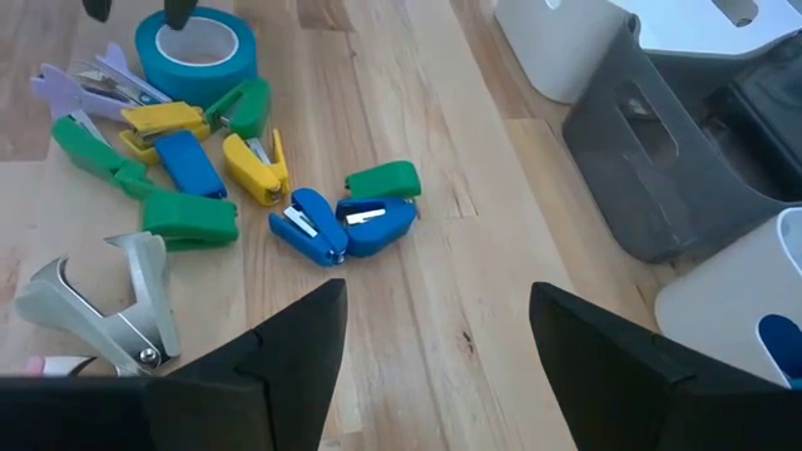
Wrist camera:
Prompt: Where does the dark blue tape roll near 196,83 sit laterally compared with the fingertips?
A) left: 12.0 cm
B) right: 12.0 cm
Response: A) left: 12.0 cm

Prompt: The dark blue tape roll near 196,83: how far in front of the fingers, along the direction the hand points?
A) 5.9 cm
B) 8.8 cm
C) 13.1 cm
Response: C) 13.1 cm

